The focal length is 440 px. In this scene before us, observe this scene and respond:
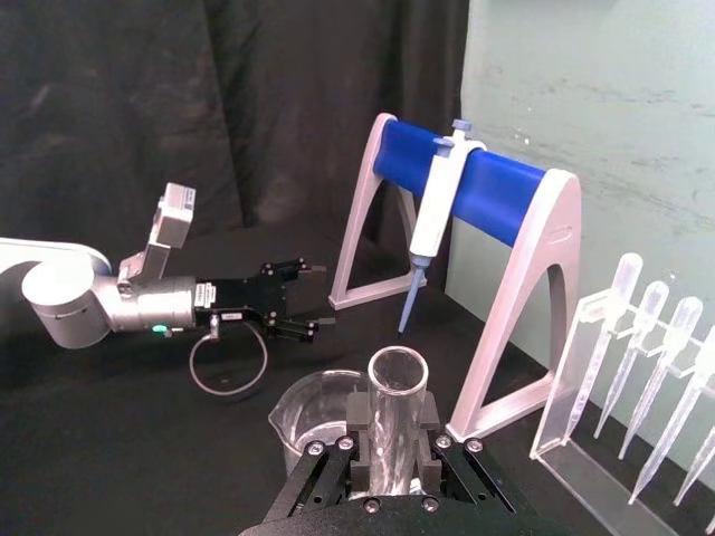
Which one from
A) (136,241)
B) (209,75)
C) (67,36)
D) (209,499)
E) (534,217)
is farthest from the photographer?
(136,241)

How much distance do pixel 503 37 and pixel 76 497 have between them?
3.025 ft

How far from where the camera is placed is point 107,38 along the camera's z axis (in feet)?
2.19

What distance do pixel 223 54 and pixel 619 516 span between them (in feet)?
2.69

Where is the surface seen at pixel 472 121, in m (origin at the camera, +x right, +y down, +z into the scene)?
(0.245, -0.314, 0.931)

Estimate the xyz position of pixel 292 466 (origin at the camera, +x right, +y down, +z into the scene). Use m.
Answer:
(-0.048, 0.147, 0.325)

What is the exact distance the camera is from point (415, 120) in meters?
0.92

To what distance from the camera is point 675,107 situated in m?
0.60

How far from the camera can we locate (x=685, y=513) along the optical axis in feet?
1.27

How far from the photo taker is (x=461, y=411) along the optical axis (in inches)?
17.40

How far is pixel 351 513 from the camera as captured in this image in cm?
9.8

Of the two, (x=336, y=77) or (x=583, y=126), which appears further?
(x=336, y=77)

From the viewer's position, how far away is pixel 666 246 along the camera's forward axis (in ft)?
2.13

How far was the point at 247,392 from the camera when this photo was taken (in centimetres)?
50.9

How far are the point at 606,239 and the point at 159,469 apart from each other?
722 millimetres

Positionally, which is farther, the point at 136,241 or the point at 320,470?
the point at 136,241

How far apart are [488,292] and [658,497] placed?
65.1 centimetres

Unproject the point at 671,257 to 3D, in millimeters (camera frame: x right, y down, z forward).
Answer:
(468, -17, 646)

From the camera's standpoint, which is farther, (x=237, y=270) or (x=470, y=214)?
(x=237, y=270)

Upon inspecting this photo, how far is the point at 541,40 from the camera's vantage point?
74.4 cm

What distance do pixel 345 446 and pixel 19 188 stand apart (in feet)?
2.64

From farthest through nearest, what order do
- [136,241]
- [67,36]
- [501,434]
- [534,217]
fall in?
[136,241], [67,36], [501,434], [534,217]

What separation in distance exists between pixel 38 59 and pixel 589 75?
2.748ft
